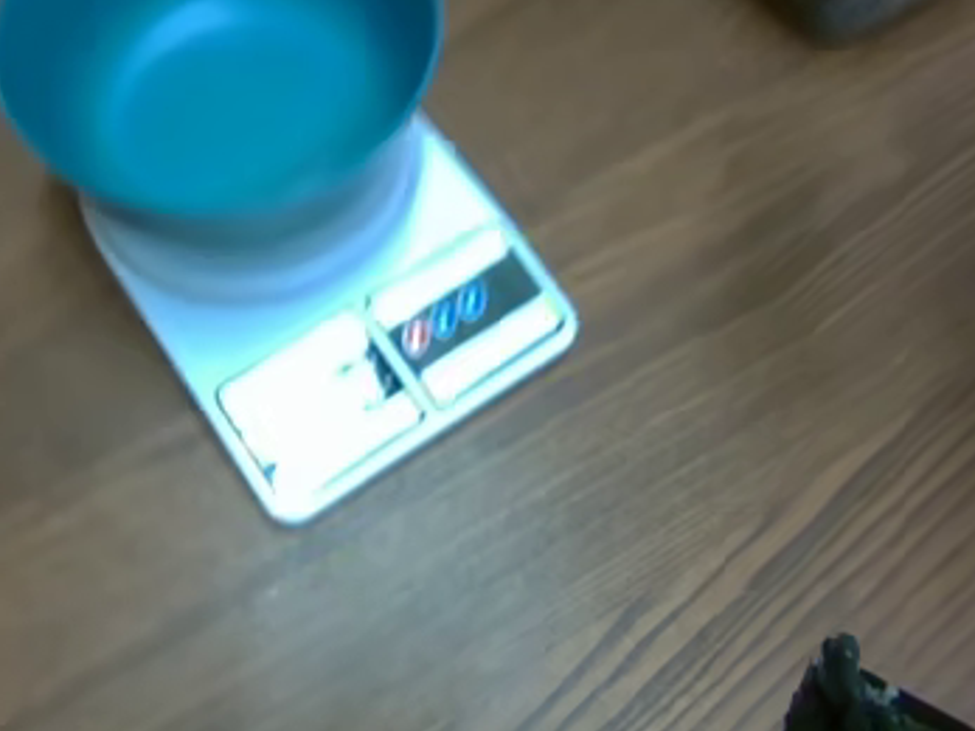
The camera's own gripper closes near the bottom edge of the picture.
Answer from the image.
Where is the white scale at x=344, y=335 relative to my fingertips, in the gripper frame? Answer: 10 millimeters to the left / 78 millimeters down / 276 millimeters forward.
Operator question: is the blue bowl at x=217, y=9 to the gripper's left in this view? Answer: Yes.
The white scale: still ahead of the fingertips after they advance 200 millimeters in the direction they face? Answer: Yes.
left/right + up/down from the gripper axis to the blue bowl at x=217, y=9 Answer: 68 millimeters to the left / 41 millimeters up.
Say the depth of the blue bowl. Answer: 406 millimeters.
